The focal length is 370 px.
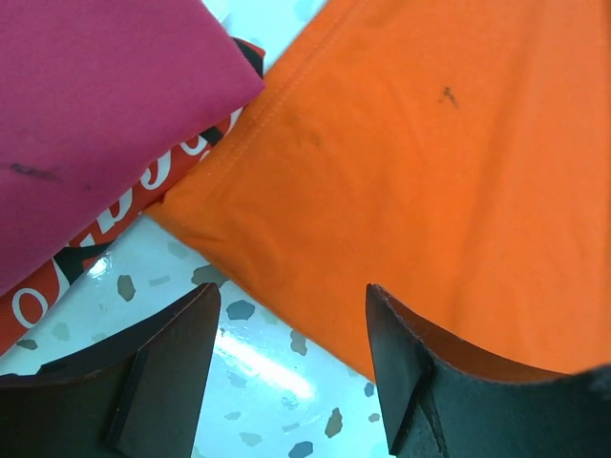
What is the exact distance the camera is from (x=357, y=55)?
219 mm

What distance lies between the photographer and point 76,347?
18.6 centimetres

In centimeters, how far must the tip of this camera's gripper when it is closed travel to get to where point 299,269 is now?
6.9

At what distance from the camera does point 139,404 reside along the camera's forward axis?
0.257 ft

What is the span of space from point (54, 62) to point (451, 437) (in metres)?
0.16

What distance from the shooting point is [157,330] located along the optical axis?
9.5 cm

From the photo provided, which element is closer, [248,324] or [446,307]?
[248,324]

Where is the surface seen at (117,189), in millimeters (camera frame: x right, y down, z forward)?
(-74, -16, 141)

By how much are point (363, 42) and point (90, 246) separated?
18.5 centimetres

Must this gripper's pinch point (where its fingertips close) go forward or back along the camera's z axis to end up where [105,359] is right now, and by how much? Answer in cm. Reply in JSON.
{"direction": "back", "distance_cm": 7.1}

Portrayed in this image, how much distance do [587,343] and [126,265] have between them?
344 mm

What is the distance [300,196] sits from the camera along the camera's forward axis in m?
0.21

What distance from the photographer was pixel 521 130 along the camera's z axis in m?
0.26

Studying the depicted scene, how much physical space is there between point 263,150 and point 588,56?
25.8 cm

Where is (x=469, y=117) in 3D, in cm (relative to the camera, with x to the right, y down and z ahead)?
(10.5, -7.6, 24.6)

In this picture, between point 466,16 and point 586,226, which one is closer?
point 466,16

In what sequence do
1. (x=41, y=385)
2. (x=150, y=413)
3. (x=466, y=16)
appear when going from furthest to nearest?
(x=466, y=16), (x=150, y=413), (x=41, y=385)

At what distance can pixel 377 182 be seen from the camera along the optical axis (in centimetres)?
22.9

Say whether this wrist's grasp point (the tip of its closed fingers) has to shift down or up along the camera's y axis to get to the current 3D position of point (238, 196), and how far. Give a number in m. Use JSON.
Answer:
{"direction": "up", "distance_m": 0.044}

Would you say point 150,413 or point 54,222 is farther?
point 54,222

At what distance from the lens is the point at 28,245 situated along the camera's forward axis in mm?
133

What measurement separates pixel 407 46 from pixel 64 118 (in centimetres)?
19.3

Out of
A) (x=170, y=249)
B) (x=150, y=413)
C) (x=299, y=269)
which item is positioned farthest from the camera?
(x=299, y=269)

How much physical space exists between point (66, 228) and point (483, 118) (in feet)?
0.81

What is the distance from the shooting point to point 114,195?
0.14 m

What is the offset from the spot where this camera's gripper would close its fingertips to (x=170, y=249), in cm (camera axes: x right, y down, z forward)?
(-6.7, -1.5, 4.9)

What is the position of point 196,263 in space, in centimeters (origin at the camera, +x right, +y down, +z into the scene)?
(-6.3, 1.7, 20.2)
